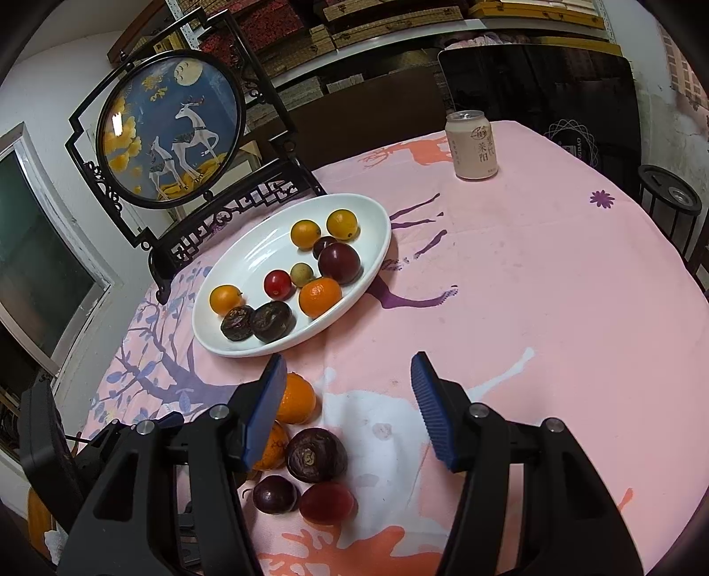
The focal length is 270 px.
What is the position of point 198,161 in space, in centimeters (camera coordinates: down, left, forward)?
(-23.4, 27.8, 40.1)

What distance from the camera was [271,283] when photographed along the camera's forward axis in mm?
274

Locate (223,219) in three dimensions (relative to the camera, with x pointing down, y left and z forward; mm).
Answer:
(-137, 251, 484)

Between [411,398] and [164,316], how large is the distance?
454 millimetres

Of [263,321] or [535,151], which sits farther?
[535,151]

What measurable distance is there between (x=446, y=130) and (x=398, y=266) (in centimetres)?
20.9

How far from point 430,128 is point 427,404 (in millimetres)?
1126

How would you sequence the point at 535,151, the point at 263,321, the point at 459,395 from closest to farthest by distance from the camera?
the point at 459,395
the point at 263,321
the point at 535,151

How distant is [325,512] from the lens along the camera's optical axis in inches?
4.59

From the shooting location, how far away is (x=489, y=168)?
30.7cm

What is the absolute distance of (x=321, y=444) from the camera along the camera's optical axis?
15.3cm

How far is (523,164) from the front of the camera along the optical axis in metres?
0.309

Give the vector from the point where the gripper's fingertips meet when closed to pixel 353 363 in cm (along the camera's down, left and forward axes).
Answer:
(2.2, -0.1, 8.1)

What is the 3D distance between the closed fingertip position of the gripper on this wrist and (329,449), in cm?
6.9

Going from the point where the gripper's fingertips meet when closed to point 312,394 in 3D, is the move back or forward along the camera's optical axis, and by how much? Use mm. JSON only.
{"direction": "forward", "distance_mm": 53}

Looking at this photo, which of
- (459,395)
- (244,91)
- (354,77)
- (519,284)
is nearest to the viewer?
(459,395)

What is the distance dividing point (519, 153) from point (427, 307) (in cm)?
32.6

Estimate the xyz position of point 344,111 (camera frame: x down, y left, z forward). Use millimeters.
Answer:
(-724, 26, 945)

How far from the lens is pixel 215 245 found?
0.508 meters

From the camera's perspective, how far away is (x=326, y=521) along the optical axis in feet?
0.379

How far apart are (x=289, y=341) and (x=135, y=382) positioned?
32.8 centimetres

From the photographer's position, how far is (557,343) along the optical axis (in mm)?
149

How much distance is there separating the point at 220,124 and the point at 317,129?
74.7 cm

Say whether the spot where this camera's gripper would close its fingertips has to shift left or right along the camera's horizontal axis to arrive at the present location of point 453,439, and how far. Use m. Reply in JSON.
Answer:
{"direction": "right", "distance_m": 0.026}

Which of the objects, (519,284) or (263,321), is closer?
(519,284)

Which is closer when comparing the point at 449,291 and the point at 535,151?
the point at 449,291

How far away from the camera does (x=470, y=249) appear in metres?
0.243
